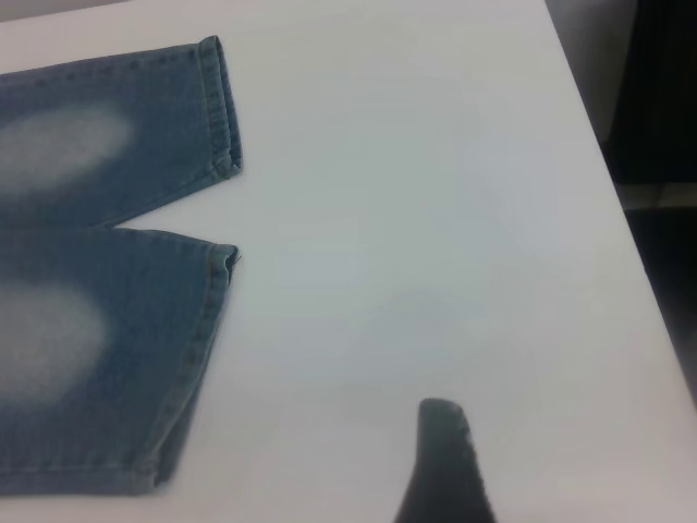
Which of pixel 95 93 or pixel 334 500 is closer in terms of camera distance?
pixel 334 500

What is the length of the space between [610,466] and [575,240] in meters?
0.163

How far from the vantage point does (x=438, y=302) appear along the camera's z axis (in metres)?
0.465

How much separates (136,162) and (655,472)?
18.24 inches

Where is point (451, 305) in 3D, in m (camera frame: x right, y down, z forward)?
(0.076, 0.027, 0.463)

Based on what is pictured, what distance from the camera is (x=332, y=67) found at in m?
0.618

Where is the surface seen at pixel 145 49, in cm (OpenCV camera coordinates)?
(-19.7, -21.9, 67.0)

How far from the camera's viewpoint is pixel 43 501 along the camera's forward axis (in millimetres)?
425

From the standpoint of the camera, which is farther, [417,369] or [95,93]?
[95,93]

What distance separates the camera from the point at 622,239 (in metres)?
0.474

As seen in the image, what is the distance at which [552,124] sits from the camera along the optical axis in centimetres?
54.3

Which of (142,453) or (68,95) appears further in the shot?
(68,95)

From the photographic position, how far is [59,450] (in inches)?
17.42

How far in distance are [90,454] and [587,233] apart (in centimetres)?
37.4

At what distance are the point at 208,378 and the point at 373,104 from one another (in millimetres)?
281

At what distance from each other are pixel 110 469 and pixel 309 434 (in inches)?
5.13

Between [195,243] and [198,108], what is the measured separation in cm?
15.8

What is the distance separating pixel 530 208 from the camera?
1.637ft

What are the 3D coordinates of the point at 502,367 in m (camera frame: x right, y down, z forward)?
(0.104, 0.065, 0.432)

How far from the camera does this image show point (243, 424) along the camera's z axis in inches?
17.12

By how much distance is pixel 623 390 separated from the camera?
412mm
